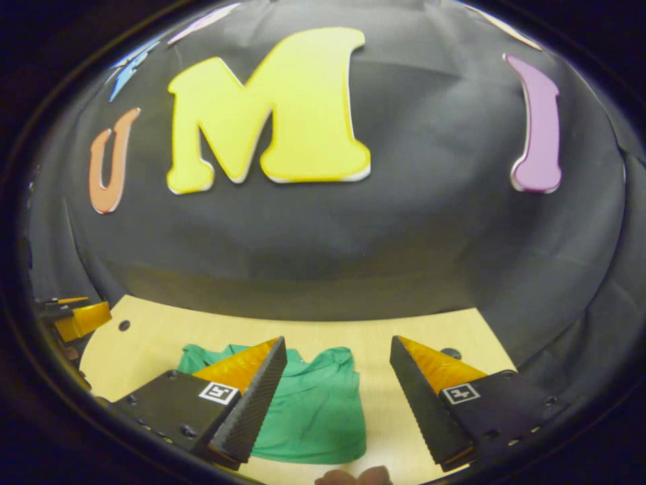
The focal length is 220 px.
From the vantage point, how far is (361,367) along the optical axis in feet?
1.113

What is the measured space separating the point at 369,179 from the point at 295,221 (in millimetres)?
125

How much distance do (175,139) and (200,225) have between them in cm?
19.3

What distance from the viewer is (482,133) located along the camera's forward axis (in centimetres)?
20.7

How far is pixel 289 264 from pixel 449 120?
35.4cm

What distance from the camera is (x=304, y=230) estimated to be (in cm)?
31.8

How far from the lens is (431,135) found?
23.1 cm

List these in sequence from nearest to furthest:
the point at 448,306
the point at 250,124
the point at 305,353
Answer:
the point at 250,124 < the point at 305,353 < the point at 448,306

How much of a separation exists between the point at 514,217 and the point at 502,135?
16.7cm

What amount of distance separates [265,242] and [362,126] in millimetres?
241

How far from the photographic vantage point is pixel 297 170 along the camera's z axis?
10.98 inches

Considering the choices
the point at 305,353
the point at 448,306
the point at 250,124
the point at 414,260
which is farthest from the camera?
the point at 448,306

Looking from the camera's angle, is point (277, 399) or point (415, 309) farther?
point (415, 309)

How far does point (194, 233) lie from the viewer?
13.58 inches

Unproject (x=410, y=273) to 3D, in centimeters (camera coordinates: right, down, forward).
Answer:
(15.6, 6.3, 35.7)

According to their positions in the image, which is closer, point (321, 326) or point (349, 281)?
point (349, 281)

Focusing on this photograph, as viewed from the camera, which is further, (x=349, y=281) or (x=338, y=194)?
(x=349, y=281)

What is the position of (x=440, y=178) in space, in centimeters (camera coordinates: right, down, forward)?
(16.2, -10.4, 25.6)

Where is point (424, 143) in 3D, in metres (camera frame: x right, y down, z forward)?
(0.134, -0.154, 0.239)

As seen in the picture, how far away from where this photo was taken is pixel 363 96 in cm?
22.3

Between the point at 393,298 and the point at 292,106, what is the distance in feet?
1.388

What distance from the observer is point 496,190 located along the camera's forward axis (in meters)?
0.247

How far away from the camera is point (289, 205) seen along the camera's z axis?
0.303m
